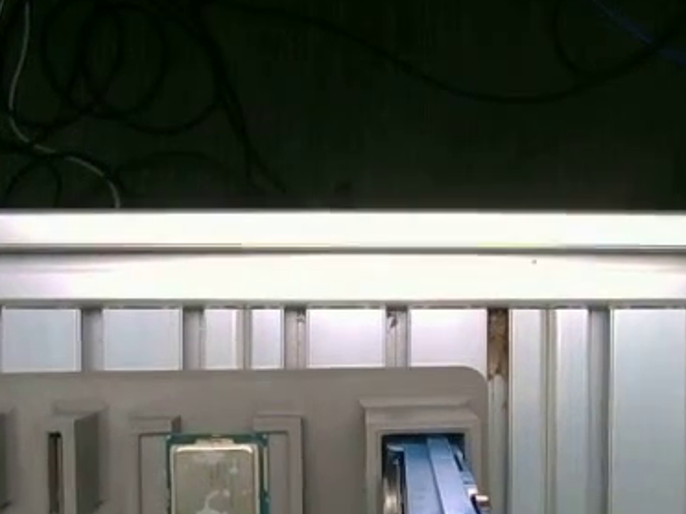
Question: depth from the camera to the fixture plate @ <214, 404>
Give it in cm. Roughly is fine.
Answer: Looks like 27 centimeters.

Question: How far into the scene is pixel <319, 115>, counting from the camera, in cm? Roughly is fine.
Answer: It's roughly 114 centimeters from the lens.

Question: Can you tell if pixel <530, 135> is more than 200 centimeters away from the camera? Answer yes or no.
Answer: no

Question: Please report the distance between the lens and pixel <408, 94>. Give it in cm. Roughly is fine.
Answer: About 114 centimeters from the camera.

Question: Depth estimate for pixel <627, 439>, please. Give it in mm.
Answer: About 278 millimeters from the camera.

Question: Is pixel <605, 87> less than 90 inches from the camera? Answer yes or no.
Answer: yes

